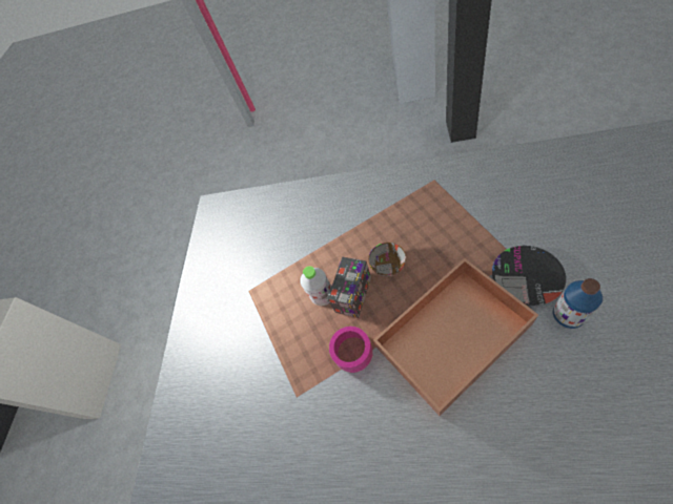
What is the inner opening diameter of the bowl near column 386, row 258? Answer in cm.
9.6 cm

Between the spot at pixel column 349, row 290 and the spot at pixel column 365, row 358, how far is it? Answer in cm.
16.5 cm

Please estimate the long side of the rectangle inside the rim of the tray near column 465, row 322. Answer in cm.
29.2 cm

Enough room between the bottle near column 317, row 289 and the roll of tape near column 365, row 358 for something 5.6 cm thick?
Yes

